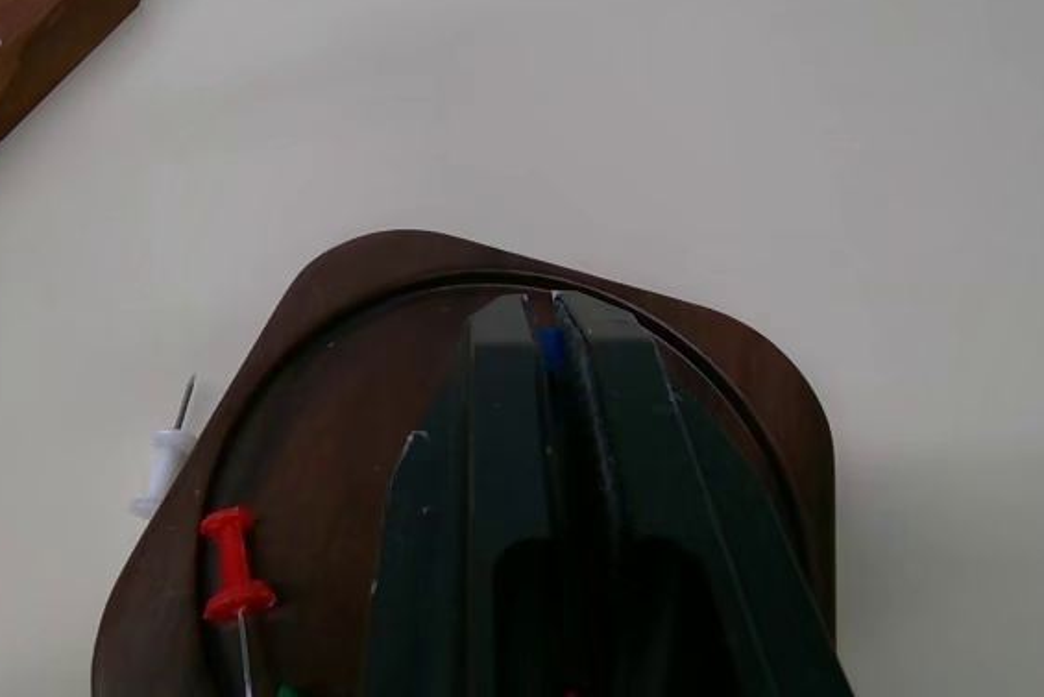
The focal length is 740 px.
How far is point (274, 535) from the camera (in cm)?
11.2
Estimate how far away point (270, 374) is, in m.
0.130
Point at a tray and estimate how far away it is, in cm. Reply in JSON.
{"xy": [348, 366], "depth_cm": 13.1}
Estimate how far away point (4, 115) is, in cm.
16.6
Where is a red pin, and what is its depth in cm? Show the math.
Location: (230, 559)
Edges: (235, 507), (240, 621)
Apparent span = sqrt((240 - 235)^2 + (621 - 507)^2) = 114 px
True span: about 1.6 cm
Depth = focal length * true span / apparent span = 740 * 1.6 / 114 = 10.4 cm
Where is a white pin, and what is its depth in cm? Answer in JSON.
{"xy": [167, 457], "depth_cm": 12.0}
